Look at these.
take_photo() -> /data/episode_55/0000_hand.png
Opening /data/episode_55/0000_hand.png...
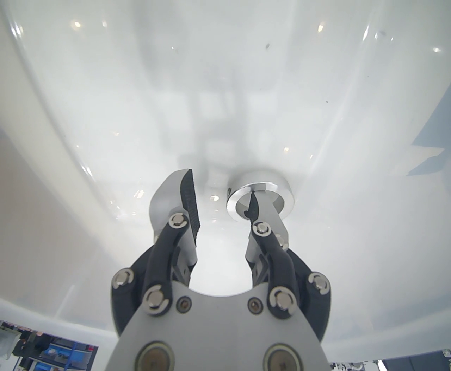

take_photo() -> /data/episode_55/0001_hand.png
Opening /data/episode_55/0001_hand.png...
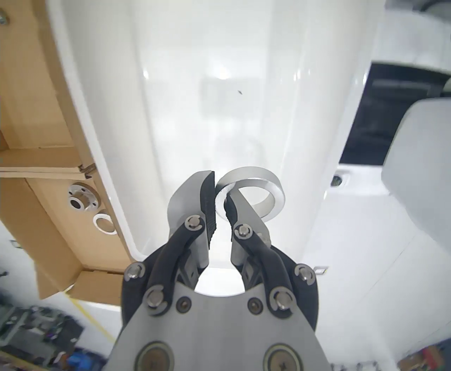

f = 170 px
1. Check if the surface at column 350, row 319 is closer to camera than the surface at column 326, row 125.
No.
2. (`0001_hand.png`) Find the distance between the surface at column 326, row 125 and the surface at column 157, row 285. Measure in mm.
The surface at column 326, row 125 and the surface at column 157, row 285 sit about 234 mm from each other.
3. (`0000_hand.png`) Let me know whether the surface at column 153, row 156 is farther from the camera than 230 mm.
No.
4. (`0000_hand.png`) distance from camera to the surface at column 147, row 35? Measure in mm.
The photo places the surface at column 147, row 35 at a depth of 73 mm.
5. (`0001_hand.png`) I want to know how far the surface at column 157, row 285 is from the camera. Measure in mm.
The distance between the camera and the surface at column 157, row 285 comes out to 62 mm.
